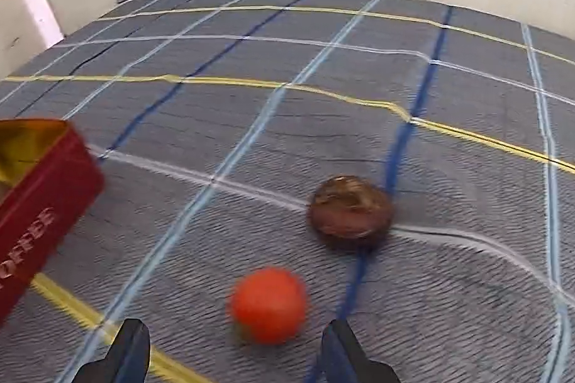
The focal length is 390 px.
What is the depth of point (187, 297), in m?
0.186
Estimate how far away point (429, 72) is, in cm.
28.2
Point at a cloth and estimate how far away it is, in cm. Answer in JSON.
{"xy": [550, 304], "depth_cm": 12.5}
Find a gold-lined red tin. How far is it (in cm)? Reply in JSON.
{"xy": [2, 254], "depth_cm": 19.2}
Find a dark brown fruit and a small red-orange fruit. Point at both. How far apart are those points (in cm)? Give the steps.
Dark brown fruit: at (351, 213), depth ≈ 17.1 cm
Small red-orange fruit: at (268, 304), depth ≈ 14.6 cm
Difference in the image plane ≈ 5.4 cm
Depth difference = 17.1 − 14.6 = 2.5 cm
Total distance = √(difference in the image plane² + depth difference²) = √(5.4² + 2.5²) = 6.0 cm
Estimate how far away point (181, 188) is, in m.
0.241
